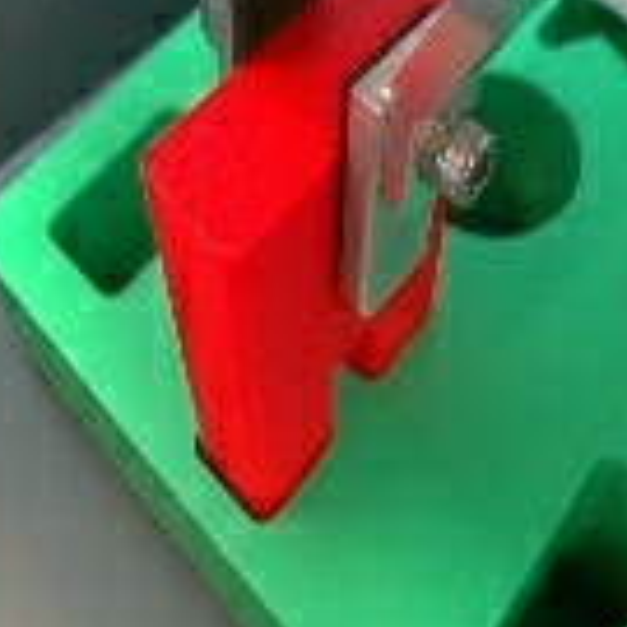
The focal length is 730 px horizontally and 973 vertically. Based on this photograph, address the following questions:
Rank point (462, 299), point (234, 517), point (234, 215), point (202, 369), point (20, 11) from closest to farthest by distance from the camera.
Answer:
point (234, 215) → point (202, 369) → point (234, 517) → point (462, 299) → point (20, 11)

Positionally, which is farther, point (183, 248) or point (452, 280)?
point (452, 280)

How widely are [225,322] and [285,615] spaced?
58 mm

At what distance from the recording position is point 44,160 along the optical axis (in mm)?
231

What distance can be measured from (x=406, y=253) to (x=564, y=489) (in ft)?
0.203

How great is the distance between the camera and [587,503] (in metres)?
0.179

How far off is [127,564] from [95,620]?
0.051ft

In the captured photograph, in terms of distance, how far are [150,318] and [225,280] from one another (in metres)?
0.084

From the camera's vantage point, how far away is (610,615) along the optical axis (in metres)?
0.200

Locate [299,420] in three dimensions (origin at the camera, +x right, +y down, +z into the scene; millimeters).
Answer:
(-3, 18, 163)

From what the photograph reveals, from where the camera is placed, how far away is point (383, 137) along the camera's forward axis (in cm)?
11.9

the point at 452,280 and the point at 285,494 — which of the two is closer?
the point at 285,494

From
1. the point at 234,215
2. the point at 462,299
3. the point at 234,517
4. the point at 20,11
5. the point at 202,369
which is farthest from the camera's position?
the point at 20,11

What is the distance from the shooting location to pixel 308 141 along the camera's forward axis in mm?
127

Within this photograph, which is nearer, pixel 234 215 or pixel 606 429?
pixel 234 215

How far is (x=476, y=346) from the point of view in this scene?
18.8cm

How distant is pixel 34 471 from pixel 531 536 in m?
0.159

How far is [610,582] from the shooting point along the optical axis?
19.5 cm

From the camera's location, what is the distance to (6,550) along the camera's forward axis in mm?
224

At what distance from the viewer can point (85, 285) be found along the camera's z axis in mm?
206

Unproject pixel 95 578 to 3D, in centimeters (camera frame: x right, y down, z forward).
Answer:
(-6.7, 6.1, 21.8)

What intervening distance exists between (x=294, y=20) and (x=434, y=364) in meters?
0.078

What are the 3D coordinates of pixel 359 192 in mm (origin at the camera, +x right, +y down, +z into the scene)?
(8, -16, 127)
